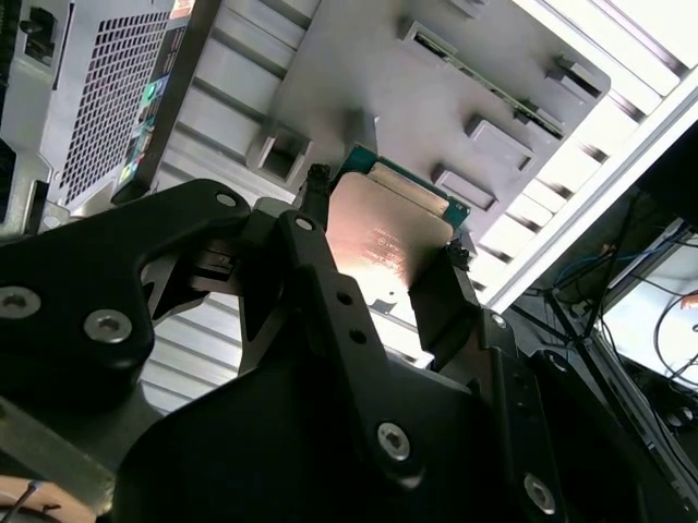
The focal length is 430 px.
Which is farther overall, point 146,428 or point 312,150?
point 312,150

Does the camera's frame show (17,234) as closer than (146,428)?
No

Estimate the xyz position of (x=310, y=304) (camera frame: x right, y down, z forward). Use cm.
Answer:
(-0.7, 0.9, 8.3)

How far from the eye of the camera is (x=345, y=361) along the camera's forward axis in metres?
0.071

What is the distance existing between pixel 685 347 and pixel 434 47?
1649 millimetres

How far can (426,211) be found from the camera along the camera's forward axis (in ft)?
0.454

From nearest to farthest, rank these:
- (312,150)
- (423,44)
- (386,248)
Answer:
(386,248), (423,44), (312,150)

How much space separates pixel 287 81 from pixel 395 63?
8.2 cm

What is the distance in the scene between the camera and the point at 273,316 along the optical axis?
9.6 cm

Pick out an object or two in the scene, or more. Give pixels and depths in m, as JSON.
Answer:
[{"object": "cpu", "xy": [393, 234], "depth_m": 0.143}]

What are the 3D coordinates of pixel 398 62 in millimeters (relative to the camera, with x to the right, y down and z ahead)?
(38, -146, 320)

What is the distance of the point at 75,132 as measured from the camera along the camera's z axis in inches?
8.49

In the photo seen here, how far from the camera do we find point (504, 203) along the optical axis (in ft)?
1.243

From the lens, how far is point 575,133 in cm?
35.2

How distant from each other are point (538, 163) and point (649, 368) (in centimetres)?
154.5

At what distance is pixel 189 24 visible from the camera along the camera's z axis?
0.298 meters

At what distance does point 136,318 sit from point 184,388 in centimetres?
51.4

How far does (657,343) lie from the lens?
1.437 metres
